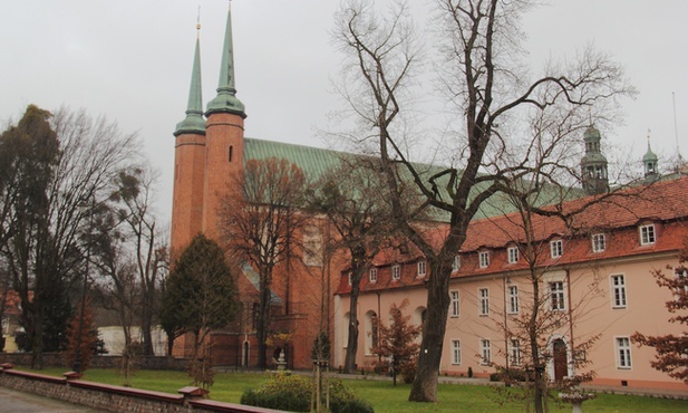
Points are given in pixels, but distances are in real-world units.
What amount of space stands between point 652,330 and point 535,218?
32.2 ft

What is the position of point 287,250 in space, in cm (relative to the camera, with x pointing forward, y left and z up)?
(4331, 364, -282)

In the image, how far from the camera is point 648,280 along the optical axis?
2728 centimetres

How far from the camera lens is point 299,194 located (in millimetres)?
42250

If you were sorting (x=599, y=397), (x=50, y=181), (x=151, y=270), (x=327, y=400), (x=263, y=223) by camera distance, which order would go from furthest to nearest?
1. (x=151, y=270)
2. (x=263, y=223)
3. (x=50, y=181)
4. (x=599, y=397)
5. (x=327, y=400)

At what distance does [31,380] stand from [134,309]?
31.5 metres

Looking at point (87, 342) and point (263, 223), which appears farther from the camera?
point (263, 223)

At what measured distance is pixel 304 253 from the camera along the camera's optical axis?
1737 inches

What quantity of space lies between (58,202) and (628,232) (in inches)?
1049

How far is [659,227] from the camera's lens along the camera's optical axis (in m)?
27.1

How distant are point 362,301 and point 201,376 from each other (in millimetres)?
23775

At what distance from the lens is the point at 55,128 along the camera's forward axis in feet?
111

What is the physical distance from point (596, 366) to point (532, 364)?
19.1 meters

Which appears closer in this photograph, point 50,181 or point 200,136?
point 50,181

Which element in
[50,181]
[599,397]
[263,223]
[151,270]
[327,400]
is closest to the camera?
[327,400]

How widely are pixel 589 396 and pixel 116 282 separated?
3693 centimetres

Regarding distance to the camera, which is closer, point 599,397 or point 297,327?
point 599,397

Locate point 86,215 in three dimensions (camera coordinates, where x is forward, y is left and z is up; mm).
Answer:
(35031, 13318, -490)

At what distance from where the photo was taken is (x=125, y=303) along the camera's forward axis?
44594mm

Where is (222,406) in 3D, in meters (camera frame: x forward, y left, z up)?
(11.92, 2.14, -3.52)

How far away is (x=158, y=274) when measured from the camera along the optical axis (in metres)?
55.8

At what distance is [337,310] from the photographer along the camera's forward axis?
4834 cm

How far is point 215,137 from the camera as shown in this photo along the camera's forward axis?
5066 cm
